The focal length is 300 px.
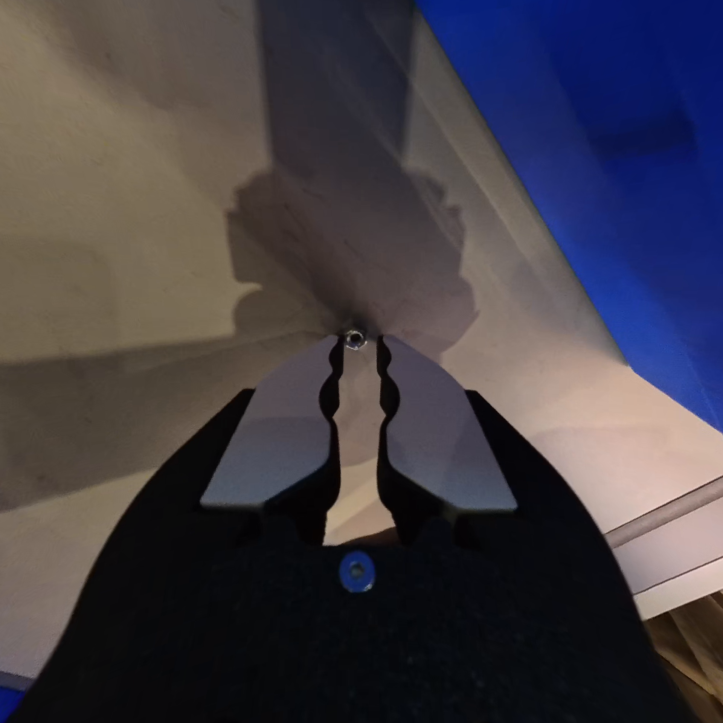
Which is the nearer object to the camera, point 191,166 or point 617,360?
point 191,166

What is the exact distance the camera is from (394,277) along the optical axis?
134 mm

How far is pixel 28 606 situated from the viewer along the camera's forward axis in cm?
22.1

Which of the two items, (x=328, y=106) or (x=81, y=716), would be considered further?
(x=328, y=106)

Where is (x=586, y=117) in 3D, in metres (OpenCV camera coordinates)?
(0.048, -0.052, 0.065)

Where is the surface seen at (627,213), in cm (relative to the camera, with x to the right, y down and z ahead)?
(6.6, -3.7, 7.5)

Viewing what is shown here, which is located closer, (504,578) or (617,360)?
(504,578)

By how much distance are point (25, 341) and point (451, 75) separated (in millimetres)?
202

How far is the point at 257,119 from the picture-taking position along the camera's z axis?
4.15 inches

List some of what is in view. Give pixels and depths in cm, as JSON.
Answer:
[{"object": "blue bin wall", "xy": [586, 137], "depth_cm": 6.9}, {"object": "small silver nut", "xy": [354, 339], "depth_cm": 14.5}]

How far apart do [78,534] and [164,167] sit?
0.224 meters

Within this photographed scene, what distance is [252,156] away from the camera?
110mm

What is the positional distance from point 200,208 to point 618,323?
0.585ft

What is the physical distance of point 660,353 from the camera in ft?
0.379

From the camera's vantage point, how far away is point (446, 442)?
77mm

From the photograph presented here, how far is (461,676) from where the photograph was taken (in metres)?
0.039

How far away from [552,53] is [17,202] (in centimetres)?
17.1

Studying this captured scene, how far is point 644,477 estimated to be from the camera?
8.20 inches
